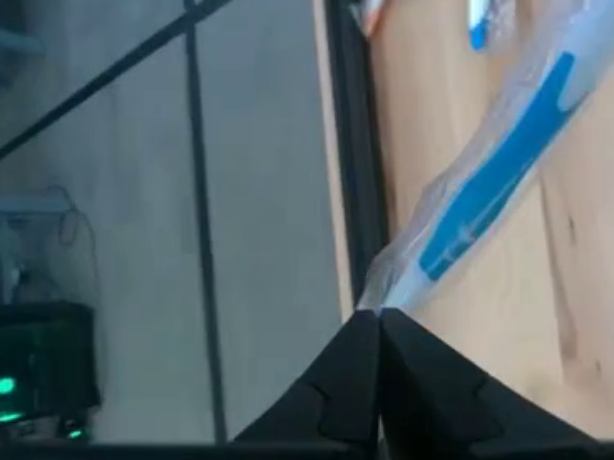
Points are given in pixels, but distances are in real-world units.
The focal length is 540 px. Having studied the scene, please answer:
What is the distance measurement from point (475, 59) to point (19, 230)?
11.052 ft

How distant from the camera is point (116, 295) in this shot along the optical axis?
2523 mm

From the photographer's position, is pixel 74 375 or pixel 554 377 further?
pixel 74 375

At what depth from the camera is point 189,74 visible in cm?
211.2

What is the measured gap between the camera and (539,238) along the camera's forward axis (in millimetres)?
265

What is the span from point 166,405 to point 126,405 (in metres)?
0.34

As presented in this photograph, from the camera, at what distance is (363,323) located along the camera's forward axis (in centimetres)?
9.7

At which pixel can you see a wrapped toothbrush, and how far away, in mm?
(504, 181), 112 mm

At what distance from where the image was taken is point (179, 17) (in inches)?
85.65

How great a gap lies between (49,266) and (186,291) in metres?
1.37

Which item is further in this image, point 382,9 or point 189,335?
point 189,335

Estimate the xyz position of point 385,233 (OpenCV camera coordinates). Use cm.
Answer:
(4.8, 0.2, 32.9)

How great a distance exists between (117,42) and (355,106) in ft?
8.26

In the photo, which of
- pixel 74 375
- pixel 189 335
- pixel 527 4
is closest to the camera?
pixel 527 4

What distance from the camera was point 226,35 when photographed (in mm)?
1947

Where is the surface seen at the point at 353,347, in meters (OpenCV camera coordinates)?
(0.008, 0.019, 0.085)

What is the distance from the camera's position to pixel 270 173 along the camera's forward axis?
1.77m

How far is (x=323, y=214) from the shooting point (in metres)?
1.60
